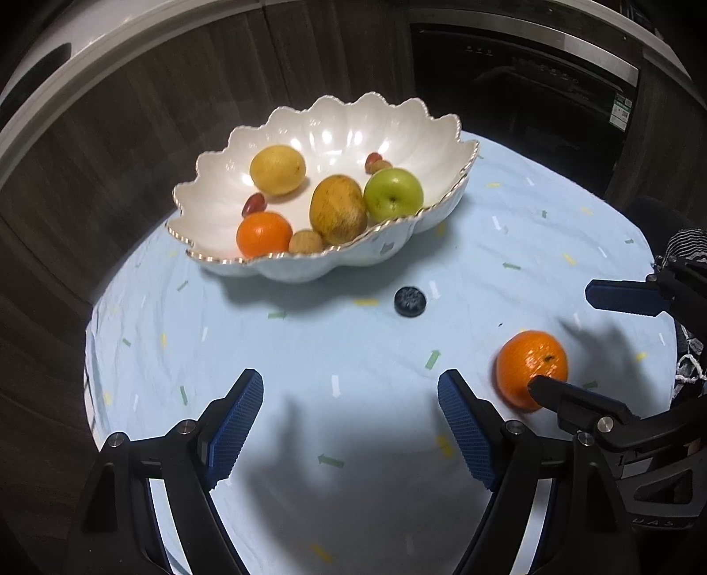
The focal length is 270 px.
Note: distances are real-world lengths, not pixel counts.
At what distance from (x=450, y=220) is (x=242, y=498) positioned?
10.52 inches

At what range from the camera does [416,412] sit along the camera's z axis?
148 mm

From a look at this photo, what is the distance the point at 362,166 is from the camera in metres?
0.282

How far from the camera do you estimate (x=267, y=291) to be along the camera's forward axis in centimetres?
21.3

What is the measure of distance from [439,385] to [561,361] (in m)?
0.076

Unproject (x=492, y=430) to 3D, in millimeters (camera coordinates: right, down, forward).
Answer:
(46, 42, 73)

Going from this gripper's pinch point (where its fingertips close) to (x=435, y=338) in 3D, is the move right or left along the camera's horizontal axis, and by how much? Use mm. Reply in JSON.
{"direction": "right", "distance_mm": 56}

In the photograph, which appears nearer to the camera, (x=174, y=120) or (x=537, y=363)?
(x=537, y=363)

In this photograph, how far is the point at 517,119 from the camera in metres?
0.472

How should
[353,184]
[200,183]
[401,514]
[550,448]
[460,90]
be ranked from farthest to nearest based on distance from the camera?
[460,90], [200,183], [353,184], [401,514], [550,448]

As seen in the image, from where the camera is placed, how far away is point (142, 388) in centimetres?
17.6

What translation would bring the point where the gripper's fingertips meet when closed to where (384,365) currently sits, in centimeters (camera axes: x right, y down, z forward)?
(2.1, 0.6, 3.7)

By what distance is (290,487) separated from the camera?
5.19 inches

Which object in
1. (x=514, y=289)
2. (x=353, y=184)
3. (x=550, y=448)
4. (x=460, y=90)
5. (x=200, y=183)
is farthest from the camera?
(x=460, y=90)

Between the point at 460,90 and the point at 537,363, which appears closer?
the point at 537,363

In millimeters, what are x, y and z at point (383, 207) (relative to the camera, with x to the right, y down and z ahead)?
(25, -70, 194)

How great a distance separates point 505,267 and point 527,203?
0.314ft

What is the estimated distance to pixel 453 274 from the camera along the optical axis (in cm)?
19.4

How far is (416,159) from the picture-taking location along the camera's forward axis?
255mm

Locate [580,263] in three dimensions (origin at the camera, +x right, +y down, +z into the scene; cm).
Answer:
(20.5, -3.3, 17.5)

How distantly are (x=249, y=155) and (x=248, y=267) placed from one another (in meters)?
0.207

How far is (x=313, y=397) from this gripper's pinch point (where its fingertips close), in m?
0.047

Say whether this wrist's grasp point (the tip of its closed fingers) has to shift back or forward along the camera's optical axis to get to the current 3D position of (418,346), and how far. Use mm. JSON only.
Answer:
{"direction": "forward", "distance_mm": 40}

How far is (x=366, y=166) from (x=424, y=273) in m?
0.140

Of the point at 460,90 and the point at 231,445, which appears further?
the point at 460,90

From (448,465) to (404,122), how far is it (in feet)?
1.062

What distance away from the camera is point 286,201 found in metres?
0.264
